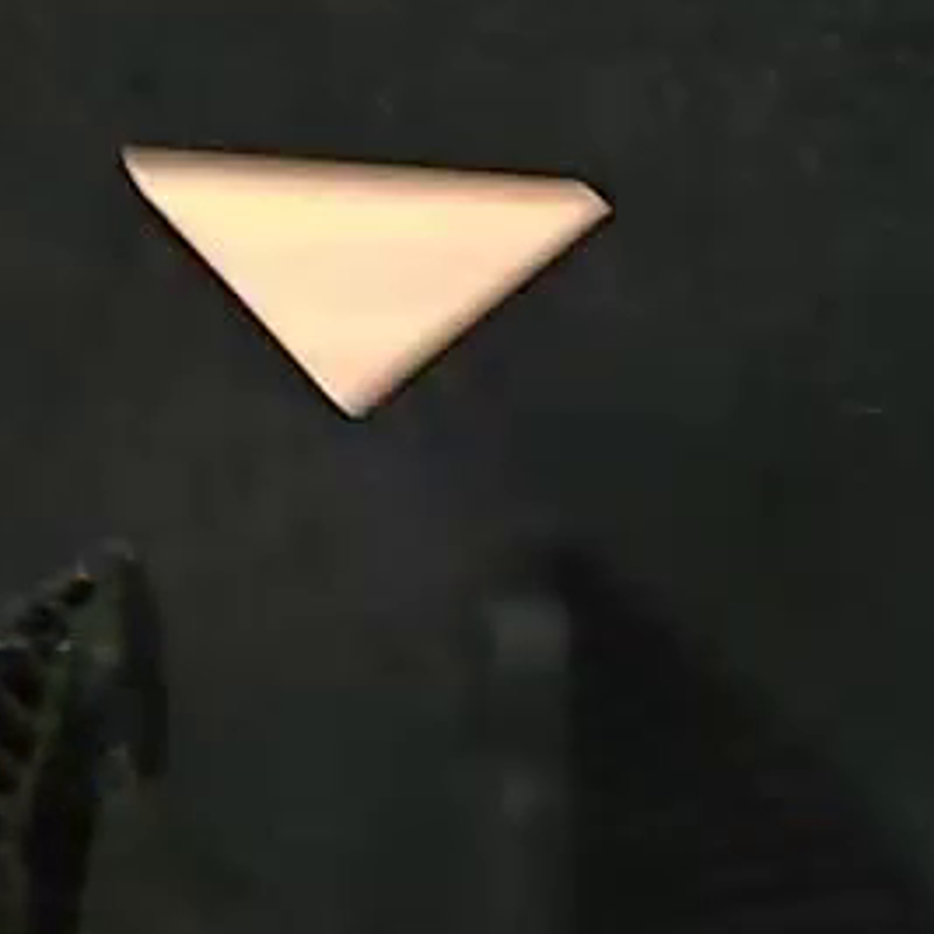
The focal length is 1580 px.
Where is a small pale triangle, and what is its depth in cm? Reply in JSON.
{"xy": [369, 260], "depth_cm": 17.4}
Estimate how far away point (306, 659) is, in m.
0.193
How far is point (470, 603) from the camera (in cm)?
19.3
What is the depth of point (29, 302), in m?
0.171
